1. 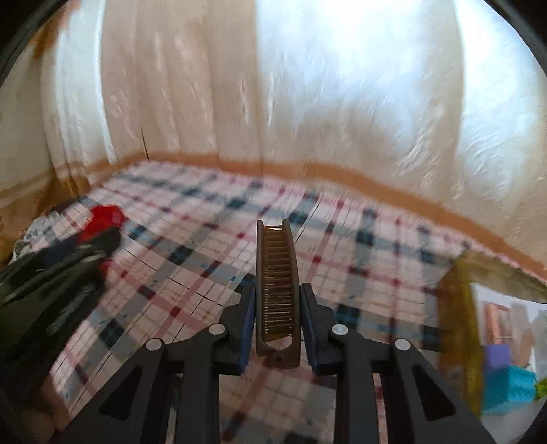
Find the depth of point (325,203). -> 0.281 meters
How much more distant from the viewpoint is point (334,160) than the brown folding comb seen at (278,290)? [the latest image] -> 0.178 meters
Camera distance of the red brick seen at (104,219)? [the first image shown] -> 0.131 meters
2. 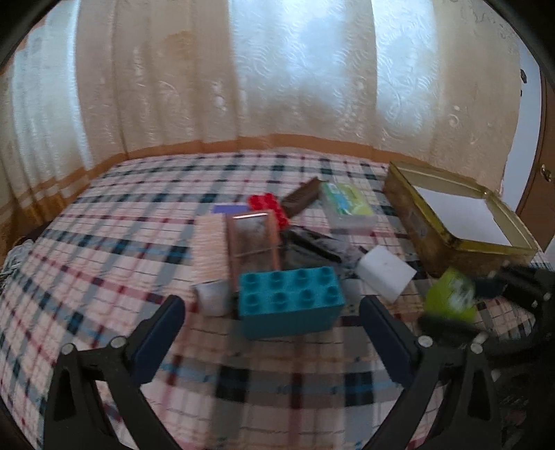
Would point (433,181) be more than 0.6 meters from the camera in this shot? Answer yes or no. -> no
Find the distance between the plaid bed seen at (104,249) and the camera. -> 0.201 meters
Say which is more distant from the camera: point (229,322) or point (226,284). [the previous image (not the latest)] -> point (226,284)
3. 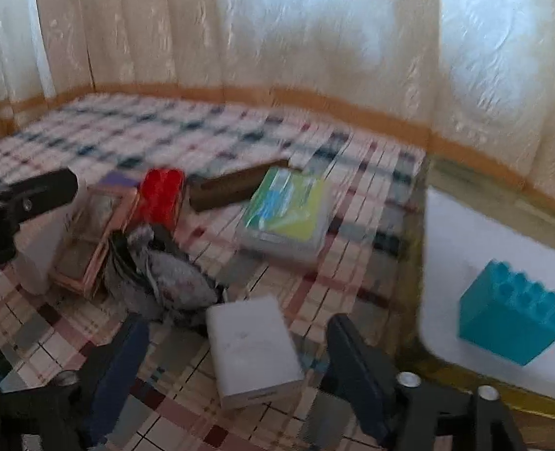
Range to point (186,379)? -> 0.127 meters
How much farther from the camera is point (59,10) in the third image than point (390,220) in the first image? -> 0.092 meters
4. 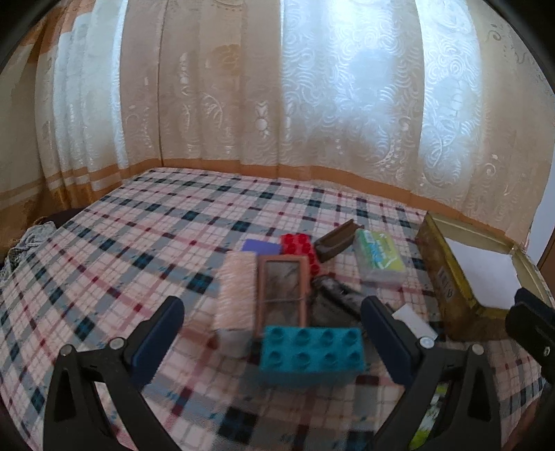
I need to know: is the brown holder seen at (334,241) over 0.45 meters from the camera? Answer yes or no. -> no
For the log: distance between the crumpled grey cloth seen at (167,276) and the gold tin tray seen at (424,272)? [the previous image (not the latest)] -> 0.119 meters
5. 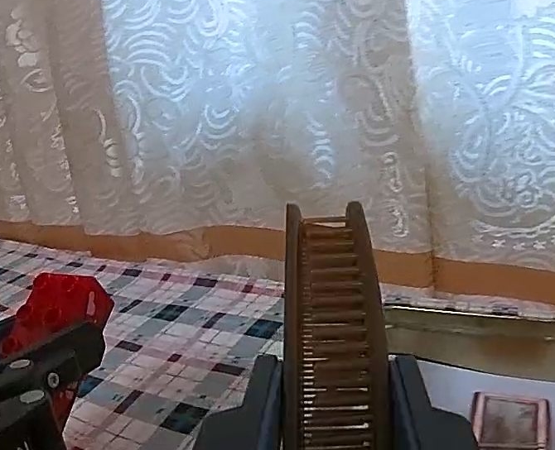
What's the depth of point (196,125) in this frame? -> 0.452 meters
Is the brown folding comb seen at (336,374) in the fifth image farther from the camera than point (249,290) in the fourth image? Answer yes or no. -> no
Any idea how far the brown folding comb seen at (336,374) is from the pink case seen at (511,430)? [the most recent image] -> 0.155 meters
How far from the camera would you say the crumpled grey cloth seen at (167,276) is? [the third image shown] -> 0.137 meters
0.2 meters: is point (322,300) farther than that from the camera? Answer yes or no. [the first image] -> no
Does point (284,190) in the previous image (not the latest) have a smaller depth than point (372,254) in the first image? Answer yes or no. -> no
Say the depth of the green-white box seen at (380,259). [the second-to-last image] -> 0.203 meters
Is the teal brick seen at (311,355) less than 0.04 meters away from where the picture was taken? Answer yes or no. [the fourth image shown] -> no
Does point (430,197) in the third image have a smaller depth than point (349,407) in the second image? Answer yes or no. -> no
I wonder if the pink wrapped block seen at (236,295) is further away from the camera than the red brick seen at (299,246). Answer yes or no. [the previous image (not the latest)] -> no
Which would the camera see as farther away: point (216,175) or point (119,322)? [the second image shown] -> point (216,175)
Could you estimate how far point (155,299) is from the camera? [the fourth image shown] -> 0.176 meters
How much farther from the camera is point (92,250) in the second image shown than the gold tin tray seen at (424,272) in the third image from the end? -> 0.076 meters
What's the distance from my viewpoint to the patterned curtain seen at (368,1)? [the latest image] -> 0.322 meters
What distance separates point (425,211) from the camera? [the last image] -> 0.381 meters
